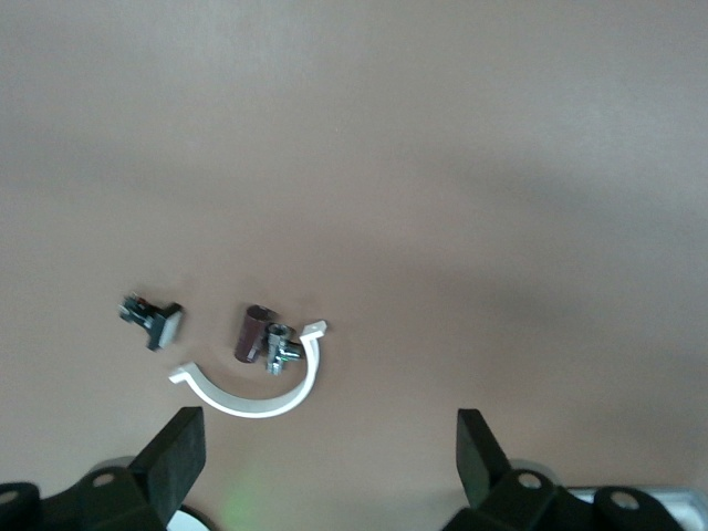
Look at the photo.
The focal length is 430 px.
Point 392,420: how much farther than point 604,264? Reply in plain English.
Answer: That's about 89mm.
Guess how far point 682,339 is from the lens. Reply in plain English.
Answer: 481mm.
In terms of distance from the camera, does point 125,496 exceed point 222,324? Reply YES or NO.
Answer: NO
In this image, is point 522,225 over 300mm away from the camera? Reply YES or NO.
Answer: YES
depth of point 83,96
Reply in plain English.
Answer: I'd estimate 408mm.
